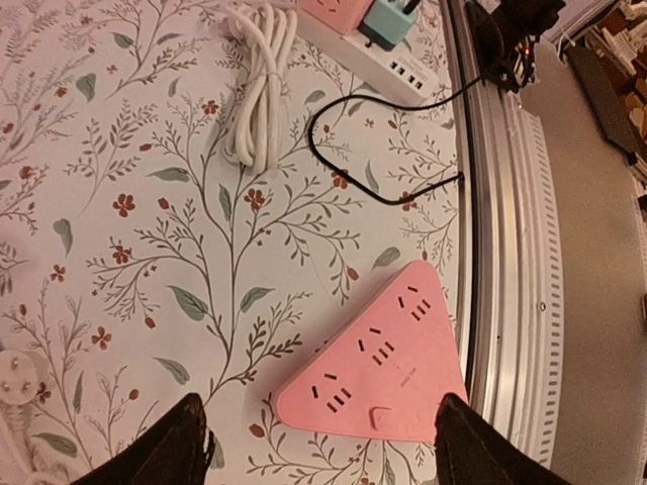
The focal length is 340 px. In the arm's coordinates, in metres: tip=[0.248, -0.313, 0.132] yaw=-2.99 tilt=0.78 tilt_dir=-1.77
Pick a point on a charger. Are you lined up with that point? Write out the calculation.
Charger: pixel (389, 19)
Going straight down, the gripper lands at: (255, 371)
Gap right in the picture ~ 0.092 m
Gap up in the picture ~ 0.295 m
Picture right, in the arm's axes = (cos(yaw), sin(yaw)) = (cos(-2.99), sin(-2.99)) = (-0.989, -0.151)
Picture up, in the arm's axes = (-sin(yaw), cos(yaw)) = (0.151, -0.989)
Move = gap right * picture right + gap up * picture up = 0.092 * (-0.989, -0.151) + 0.295 * (0.151, -0.989) = (-0.046, -0.306) m
Goal = tip + move = (0.248, -0.313) + (-0.046, -0.306) = (0.202, -0.619) m
Distance to move = sqrt((-0.046)**2 + (-0.306)**2) = 0.309 m
Lined up (within 0.02 m)? 0.309 >= 0.02, so no
